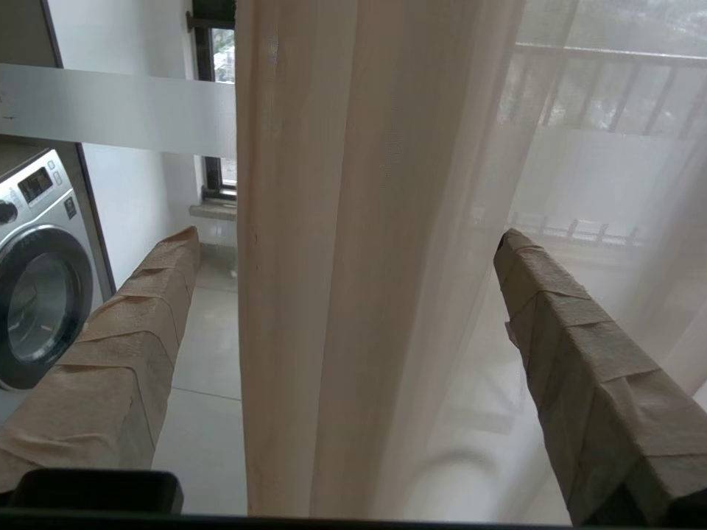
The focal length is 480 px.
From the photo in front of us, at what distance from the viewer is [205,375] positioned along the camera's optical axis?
1.737 metres

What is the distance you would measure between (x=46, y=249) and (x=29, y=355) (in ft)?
1.023

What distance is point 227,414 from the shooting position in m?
1.614

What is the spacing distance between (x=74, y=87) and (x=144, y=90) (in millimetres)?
69

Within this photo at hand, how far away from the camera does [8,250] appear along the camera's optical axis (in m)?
1.155

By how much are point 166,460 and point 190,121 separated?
134.7 centimetres

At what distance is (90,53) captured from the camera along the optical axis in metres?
1.446

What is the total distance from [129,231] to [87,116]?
1536 mm

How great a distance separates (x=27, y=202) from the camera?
1.223 metres

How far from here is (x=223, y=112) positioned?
0.426 m

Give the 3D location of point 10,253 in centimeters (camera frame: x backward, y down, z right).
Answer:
(-116.4, -3.0, -89.6)

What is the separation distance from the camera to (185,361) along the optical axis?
1779 millimetres

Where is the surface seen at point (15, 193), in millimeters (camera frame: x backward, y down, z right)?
(-1183, -189, -897)

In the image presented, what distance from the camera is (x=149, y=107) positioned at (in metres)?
0.427

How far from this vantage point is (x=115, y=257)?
1735mm

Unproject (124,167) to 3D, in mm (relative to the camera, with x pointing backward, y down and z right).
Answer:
(-1745, -371, -872)
